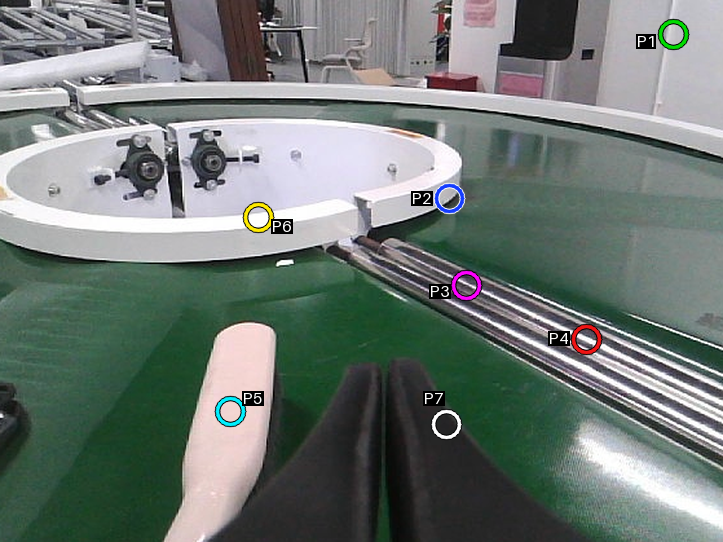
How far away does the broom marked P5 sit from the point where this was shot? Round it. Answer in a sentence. The distance between the lens and the broom marked P5 is 32 centimetres.
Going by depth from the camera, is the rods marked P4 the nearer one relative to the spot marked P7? No
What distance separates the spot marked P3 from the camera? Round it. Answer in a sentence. The spot marked P3 is at a depth of 60 centimetres.
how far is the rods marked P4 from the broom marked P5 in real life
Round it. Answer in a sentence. Taking depth into account, the broom marked P5 and the rods marked P4 are 30 centimetres apart.
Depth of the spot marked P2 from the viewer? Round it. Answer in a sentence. The camera depth at the spot marked P2 is 82 centimetres.
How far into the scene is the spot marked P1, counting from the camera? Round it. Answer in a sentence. The camera depth at the spot marked P1 is 318 centimetres.
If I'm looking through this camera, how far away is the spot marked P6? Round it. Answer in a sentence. The spot marked P6 appears at a camera distance of 65 centimetres.
